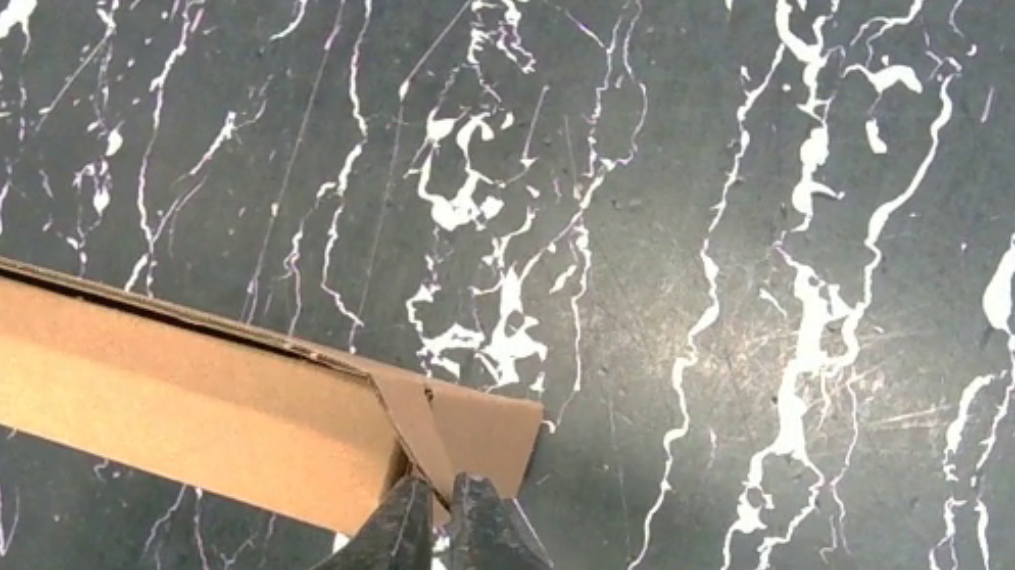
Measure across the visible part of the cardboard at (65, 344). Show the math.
Actual size ≈ 3.3 cm
Edges: (41, 435), (83, 281)
Size in the image = √((83 - 41)² + (435 - 281)²) = 160 px
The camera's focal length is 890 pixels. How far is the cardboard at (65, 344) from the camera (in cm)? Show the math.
Distance = focal length · actual size / size in the image = 890 · 3.3 / 160 = 18.4 cm
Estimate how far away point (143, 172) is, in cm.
32.9
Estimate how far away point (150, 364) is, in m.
0.169
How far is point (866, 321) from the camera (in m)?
0.290
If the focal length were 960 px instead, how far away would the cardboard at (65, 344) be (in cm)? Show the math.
Distance = focal length · actual size / size in the image = 960 · 3.3 / 160 = 19.8 cm
